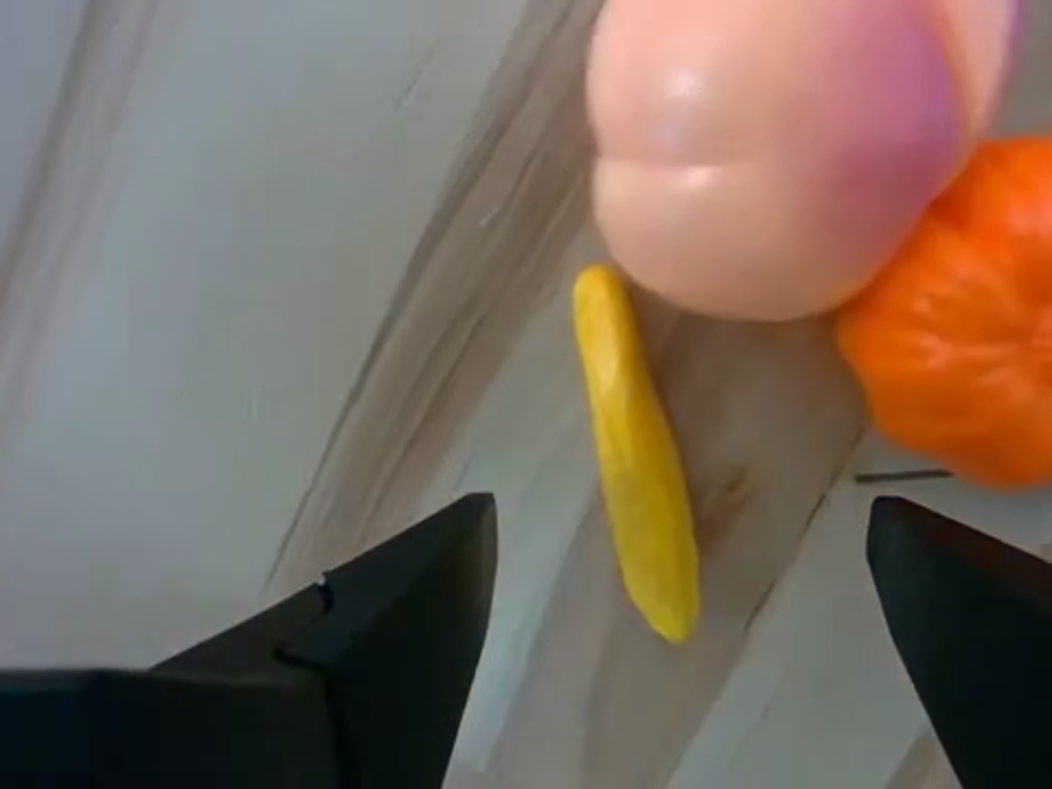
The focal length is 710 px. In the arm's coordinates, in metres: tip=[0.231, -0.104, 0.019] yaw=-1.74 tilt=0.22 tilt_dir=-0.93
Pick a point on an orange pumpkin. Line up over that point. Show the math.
Orange pumpkin: pixel (1042, 327)
Spot straight below the gripper: (673, 504)
Offset right in the picture ~ 0.041 m
Offset up in the picture ~ 0.031 m
Picture right, in the arm's axes = (cos(yaw), sin(yaw)) = (cos(-1.74), sin(-1.74)) = (-0.168, -0.986)
Picture up, in the arm's axes = (-sin(yaw), cos(yaw)) = (0.986, -0.168)
Move = offset right * picture right + offset up * picture up = 0.041 * (-0.168, -0.986) + 0.031 * (0.986, -0.168) = (0.024, -0.046) m
Goal = tip + move = (0.231, -0.104) + (0.024, -0.046) = (0.255, -0.150) m
Distance to move = sqrt(0.024**2 + (-0.046)**2) = 0.052 m
Lined up to begin with (within 0.02 m)? 0.052 >= 0.02, so no
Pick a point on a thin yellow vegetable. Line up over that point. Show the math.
Thin yellow vegetable: pixel (638, 452)
Spot straight below the gripper: (673, 504)
Offset right in the picture ~ -0.007 m
Offset up in the picture ~ 0.010 m
Picture right, in the arm's axes = (cos(yaw), sin(yaw)) = (cos(-1.74), sin(-1.74)) = (-0.168, -0.986)
Picture up, in the arm's axes = (-sin(yaw), cos(yaw)) = (0.986, -0.168)
Move = offset right * picture right + offset up * picture up = -0.007 * (-0.168, -0.986) + 0.010 * (0.986, -0.168) = (0.011, 0.005) m
Goal = tip + move = (0.231, -0.104) + (0.011, 0.005) = (0.242, -0.099) m
Distance to move = sqrt(0.011**2 + 0.005**2) = 0.012 m
Lined up to begin with (within 0.02 m)? 0.012 < 0.02, so yes
